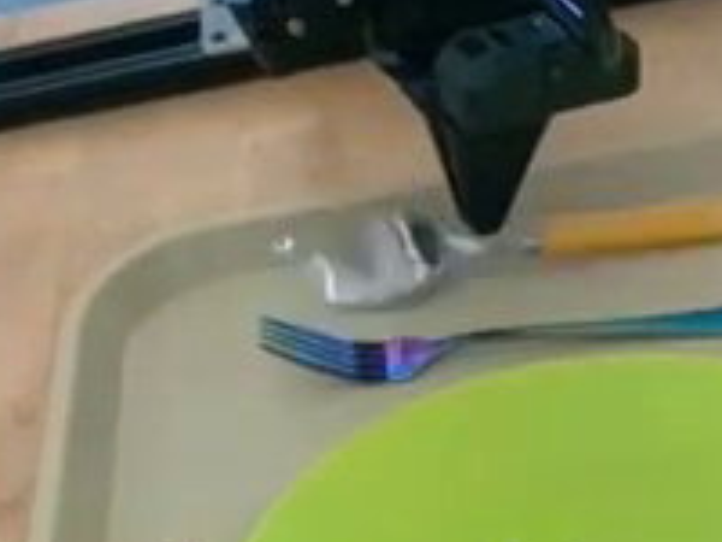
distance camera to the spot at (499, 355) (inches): 18.4
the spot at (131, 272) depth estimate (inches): 20.4
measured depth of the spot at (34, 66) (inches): 28.8
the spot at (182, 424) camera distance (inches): 18.0
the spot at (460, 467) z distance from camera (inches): 15.8
